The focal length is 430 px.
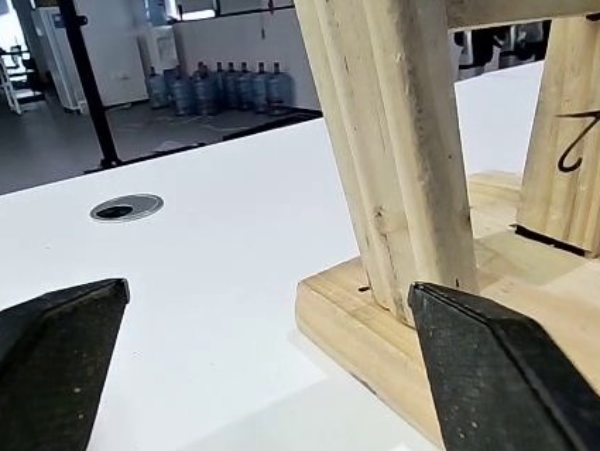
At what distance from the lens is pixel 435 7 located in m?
0.111

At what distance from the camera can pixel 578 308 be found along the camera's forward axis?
0.540ft

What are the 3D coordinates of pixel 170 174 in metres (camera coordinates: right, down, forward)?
(-0.129, -0.050, 0.422)

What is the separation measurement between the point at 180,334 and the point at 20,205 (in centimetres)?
26.3

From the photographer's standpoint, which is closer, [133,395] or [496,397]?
[496,397]

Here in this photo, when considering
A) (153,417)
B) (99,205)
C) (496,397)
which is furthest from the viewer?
(99,205)

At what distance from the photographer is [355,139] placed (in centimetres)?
13.2

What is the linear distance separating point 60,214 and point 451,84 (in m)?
0.330

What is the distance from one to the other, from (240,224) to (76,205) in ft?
0.519

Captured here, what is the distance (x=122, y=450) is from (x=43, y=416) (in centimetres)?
10.0

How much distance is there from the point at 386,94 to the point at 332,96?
1.9 cm

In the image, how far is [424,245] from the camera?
0.440 feet

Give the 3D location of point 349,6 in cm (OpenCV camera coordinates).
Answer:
(1.2, -5.5, 11.3)

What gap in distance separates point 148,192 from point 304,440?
0.291m

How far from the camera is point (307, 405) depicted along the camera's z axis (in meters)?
0.159

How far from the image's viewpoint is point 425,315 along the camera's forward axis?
0.091m

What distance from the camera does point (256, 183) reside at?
15.15 inches

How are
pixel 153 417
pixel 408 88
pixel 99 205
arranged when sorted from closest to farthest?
pixel 408 88
pixel 153 417
pixel 99 205

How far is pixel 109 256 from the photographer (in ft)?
0.908

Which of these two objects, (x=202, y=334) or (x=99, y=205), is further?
(x=99, y=205)

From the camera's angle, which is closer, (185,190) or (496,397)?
(496,397)

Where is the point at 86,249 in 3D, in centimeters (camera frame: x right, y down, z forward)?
(-14.7, 1.7, 28.7)

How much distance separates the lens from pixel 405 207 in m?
0.132
